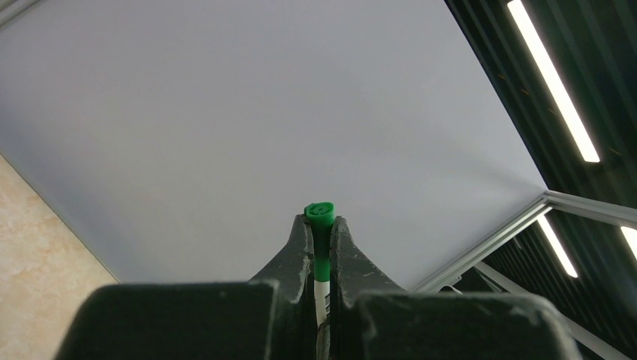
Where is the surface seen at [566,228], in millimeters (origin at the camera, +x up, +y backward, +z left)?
(-470, -3118, -2423)

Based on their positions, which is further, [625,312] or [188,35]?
[625,312]

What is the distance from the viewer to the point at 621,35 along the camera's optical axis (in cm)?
170.2

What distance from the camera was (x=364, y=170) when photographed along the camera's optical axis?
0.775m

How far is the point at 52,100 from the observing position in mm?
685

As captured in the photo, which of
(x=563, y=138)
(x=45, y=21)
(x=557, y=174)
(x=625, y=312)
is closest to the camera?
(x=45, y=21)

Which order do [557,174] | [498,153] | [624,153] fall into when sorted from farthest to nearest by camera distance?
1. [557,174]
2. [624,153]
3. [498,153]

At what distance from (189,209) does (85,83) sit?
1.114ft

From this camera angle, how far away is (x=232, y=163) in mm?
741

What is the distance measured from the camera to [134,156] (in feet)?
2.354

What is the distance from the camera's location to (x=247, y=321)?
0.036 meters

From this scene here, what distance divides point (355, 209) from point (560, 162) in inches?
101.12

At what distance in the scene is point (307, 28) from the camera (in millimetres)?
716

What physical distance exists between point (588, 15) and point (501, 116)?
5.229 feet

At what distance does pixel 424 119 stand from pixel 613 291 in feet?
11.708

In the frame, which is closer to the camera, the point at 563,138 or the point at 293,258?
the point at 293,258

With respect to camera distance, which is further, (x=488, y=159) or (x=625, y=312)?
(x=625, y=312)

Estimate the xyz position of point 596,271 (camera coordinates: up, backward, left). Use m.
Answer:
(-0.886, -3.063, -2.679)

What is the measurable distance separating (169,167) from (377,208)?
486 mm

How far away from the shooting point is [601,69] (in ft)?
6.180

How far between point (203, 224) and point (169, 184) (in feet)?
0.377

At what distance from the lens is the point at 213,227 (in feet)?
2.484

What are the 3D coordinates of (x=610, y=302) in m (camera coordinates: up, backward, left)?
(-1.204, -3.116, -2.858)
